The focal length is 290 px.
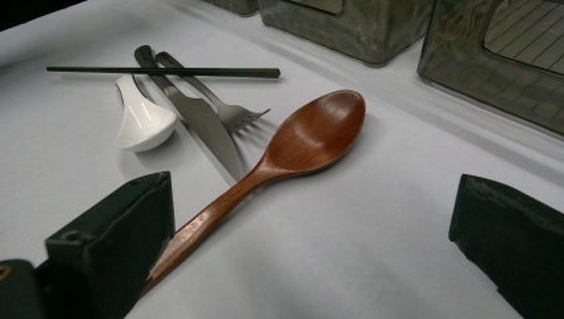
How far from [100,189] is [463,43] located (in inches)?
9.18

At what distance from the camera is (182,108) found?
215 mm

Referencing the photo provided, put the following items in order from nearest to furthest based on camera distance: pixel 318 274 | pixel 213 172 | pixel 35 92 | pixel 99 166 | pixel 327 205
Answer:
pixel 318 274 < pixel 327 205 < pixel 213 172 < pixel 99 166 < pixel 35 92

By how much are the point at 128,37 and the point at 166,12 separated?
0.215ft

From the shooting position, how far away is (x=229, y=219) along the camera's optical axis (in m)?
0.15

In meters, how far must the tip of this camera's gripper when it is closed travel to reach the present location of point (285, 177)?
0.05

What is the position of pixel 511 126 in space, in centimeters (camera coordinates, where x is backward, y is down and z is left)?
(-16.0, -1.8, -12.8)

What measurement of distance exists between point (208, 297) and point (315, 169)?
8.1cm

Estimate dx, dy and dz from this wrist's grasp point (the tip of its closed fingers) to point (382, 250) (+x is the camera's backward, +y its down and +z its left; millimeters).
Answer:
(-16, 34, -36)

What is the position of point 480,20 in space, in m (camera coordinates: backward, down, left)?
(-0.149, -0.072, -0.103)

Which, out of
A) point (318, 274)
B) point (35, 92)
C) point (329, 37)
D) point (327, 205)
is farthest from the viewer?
point (35, 92)

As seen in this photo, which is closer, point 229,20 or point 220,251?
point 220,251

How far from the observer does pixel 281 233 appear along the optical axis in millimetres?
142

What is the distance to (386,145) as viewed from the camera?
167 millimetres

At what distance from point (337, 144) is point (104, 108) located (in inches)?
7.97

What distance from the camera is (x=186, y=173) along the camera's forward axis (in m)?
0.18

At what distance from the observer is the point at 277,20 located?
27.3 cm

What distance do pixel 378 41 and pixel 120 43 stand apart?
28.8 centimetres

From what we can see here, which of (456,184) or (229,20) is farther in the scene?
(229,20)

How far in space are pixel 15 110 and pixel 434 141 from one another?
35.2 cm

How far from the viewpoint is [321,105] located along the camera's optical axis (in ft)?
0.56

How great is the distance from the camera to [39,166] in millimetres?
207

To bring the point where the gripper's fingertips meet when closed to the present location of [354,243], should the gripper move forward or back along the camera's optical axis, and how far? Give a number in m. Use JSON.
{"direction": "forward", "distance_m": 0.020}

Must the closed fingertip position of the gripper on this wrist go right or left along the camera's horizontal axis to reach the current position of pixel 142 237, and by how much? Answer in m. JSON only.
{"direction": "left", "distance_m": 0.042}

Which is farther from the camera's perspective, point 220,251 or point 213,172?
point 213,172

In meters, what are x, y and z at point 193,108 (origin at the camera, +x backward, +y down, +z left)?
(-0.213, -0.038, 0.065)

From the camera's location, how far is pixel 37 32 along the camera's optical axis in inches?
15.64
